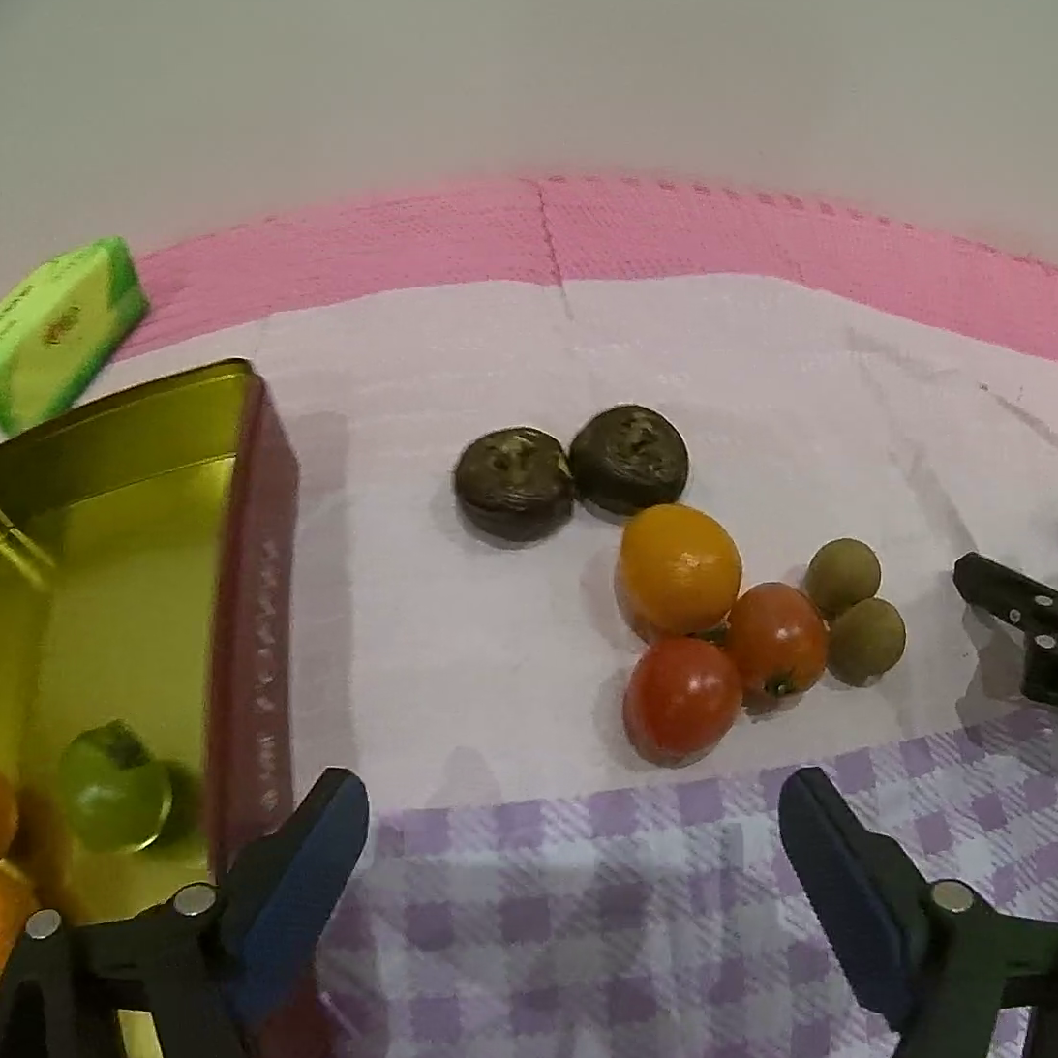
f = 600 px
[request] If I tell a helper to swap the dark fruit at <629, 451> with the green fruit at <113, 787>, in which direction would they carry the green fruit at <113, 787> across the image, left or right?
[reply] right
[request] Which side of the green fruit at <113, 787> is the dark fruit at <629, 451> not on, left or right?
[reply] left
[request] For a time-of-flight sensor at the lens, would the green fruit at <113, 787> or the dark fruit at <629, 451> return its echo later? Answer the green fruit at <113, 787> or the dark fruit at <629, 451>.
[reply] the dark fruit
